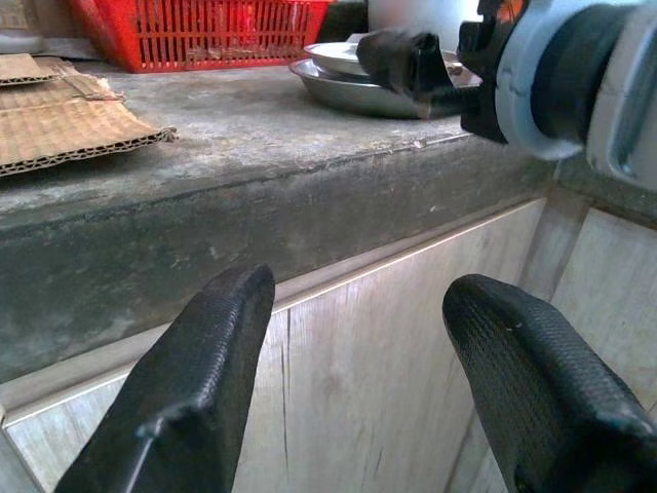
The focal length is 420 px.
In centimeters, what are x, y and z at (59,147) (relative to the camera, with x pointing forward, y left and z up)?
(21.6, 14.2, 5.1)

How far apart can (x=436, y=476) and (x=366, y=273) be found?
56.2 cm

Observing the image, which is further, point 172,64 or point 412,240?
point 172,64

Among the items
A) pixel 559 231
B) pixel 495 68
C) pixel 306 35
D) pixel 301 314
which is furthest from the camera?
pixel 306 35

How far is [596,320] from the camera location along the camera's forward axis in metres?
0.47

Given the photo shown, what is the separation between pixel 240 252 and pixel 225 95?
0.22 m

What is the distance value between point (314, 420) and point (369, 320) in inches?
4.10

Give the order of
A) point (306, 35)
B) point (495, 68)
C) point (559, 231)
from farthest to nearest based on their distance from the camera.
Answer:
1. point (306, 35)
2. point (559, 231)
3. point (495, 68)

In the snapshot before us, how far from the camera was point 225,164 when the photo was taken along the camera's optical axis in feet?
0.76

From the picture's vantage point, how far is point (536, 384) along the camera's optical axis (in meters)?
0.07

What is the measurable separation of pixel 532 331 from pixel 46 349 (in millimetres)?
212

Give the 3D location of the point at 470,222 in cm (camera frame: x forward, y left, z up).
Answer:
(38.2, -12.9, 2.1)

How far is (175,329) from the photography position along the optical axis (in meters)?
0.07

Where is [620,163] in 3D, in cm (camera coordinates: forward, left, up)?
(13.8, -9.7, 2.7)

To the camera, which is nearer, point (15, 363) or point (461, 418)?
point (15, 363)

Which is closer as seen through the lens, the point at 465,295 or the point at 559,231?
the point at 465,295

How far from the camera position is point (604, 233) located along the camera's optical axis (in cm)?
43.4

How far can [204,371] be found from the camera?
6.1 cm

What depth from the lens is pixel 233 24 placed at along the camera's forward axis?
0.51 metres

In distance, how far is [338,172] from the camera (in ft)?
0.83

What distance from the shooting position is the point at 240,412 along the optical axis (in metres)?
0.07

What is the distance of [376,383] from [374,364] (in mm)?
34

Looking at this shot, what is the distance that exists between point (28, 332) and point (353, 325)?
0.708 ft
